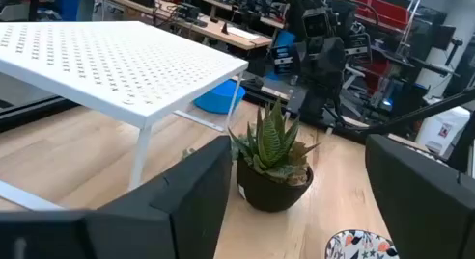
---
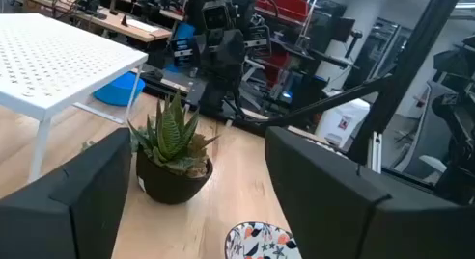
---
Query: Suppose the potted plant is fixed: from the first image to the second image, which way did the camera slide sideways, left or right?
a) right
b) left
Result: a)
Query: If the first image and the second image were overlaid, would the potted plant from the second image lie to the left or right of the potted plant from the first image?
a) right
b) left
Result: b)
